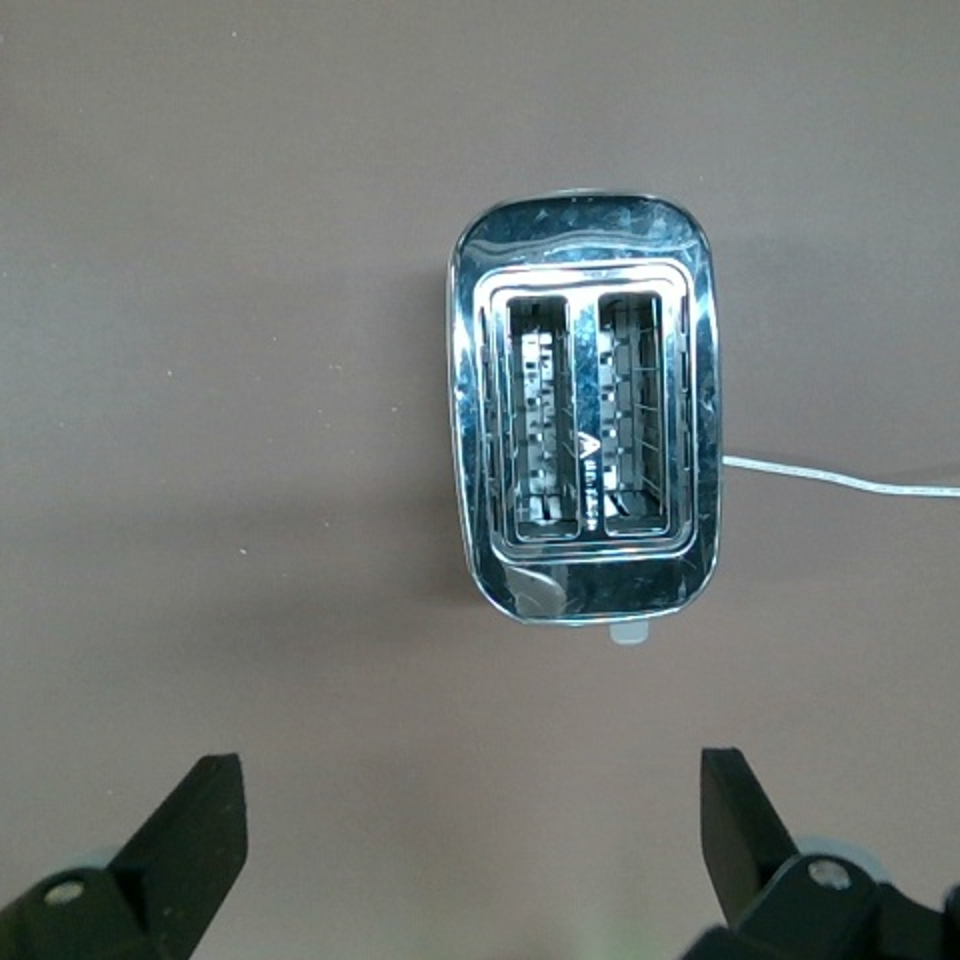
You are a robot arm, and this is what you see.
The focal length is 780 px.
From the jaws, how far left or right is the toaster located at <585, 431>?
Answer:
Right 4.8 centimeters
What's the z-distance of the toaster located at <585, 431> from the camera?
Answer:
45.2 centimeters
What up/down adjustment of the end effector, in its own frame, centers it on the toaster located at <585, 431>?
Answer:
Up 5.6 centimeters
